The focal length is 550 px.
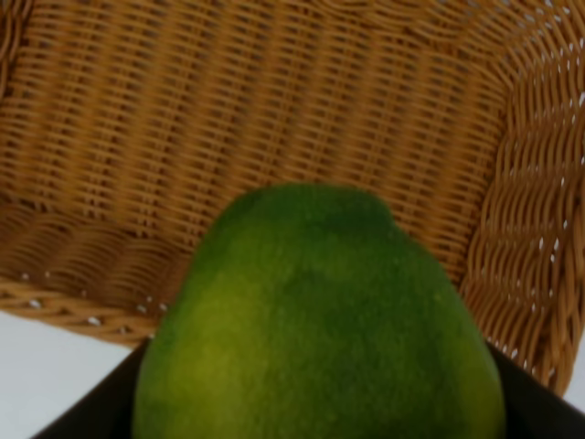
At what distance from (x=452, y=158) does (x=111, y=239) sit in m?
0.165

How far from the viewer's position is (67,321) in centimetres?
20.7

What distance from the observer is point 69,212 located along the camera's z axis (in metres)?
0.261

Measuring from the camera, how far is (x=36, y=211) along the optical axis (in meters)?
0.258

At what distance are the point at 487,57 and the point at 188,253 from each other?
171 millimetres

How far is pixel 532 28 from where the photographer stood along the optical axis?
246 mm

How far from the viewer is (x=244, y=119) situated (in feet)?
0.871

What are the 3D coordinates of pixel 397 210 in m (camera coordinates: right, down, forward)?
(0.051, -0.006, 0.267)

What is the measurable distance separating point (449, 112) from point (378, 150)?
0.039 metres

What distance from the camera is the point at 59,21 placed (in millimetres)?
266

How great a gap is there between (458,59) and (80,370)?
0.753ft

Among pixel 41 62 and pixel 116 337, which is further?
pixel 41 62

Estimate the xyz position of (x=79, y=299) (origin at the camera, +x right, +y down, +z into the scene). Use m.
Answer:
(-0.080, 0.029, 0.209)

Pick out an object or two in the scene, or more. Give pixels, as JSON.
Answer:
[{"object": "green lime", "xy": [318, 315]}]

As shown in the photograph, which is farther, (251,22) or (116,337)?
(251,22)

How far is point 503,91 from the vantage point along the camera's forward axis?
0.268 metres

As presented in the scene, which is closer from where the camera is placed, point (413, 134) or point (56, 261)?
point (56, 261)

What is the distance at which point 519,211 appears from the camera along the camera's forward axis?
241mm
